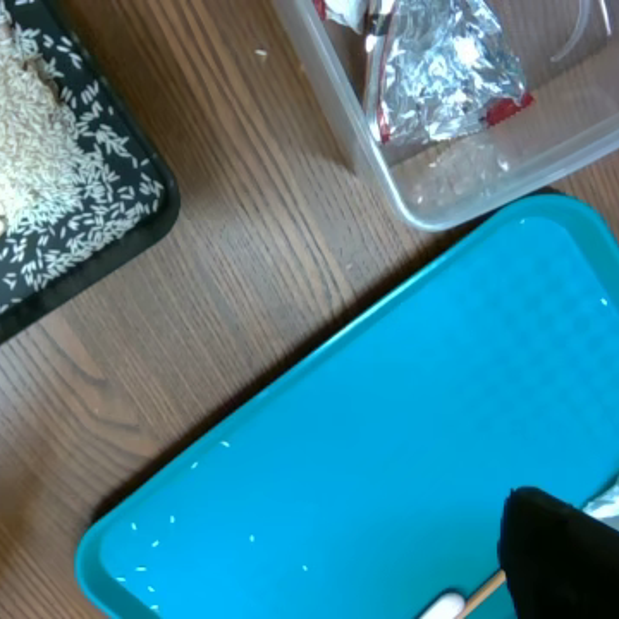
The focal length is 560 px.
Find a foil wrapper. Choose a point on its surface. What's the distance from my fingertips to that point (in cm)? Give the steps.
Where the fingertips would meet: pixel (232, 508), depth ≈ 9.5 cm
Foil wrapper: pixel (444, 76), depth ≈ 28.3 cm
Ahead = object depth - fingertip depth = 28.3 - 9.5 = 18.8 cm
Right of the fingertips ≈ 10.6 cm
Down from the fingertips ≈ -15.3 cm
Distance = √(ahead² + right² + down²) = √(18.8² + 10.6² + (-15.3)²) = 26.5 cm
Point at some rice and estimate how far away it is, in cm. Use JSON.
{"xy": [31, 172], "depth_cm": 30.5}
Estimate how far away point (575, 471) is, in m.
0.400
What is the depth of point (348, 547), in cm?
40.4
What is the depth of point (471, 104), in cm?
29.3
